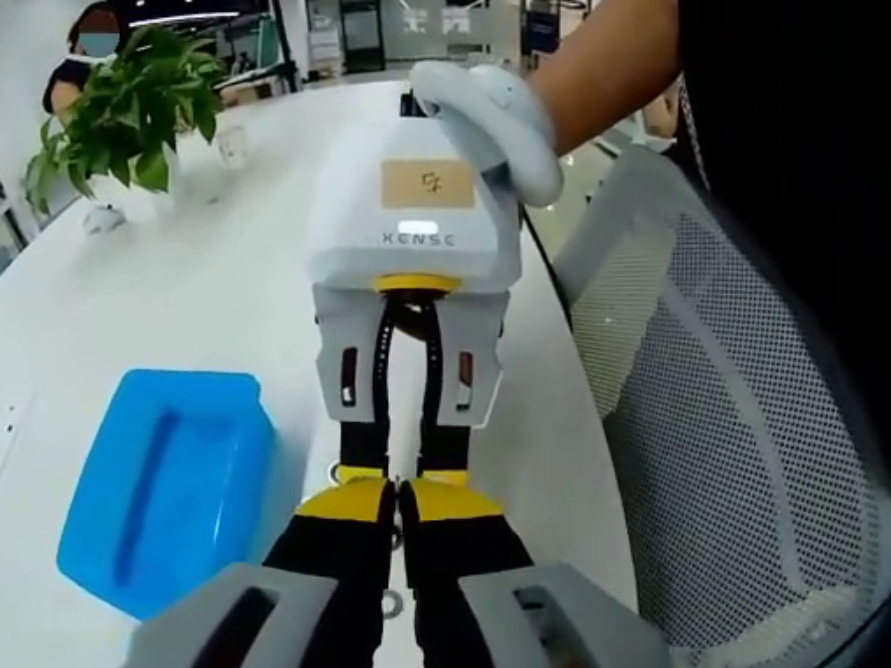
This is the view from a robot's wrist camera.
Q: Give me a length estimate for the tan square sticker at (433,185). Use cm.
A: approximately 2.5 cm
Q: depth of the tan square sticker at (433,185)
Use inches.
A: approximately 3.9 in
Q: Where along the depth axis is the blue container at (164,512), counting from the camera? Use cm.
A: approximately 19.3 cm
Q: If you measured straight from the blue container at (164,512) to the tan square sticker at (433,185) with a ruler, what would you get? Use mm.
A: approximately 263 mm
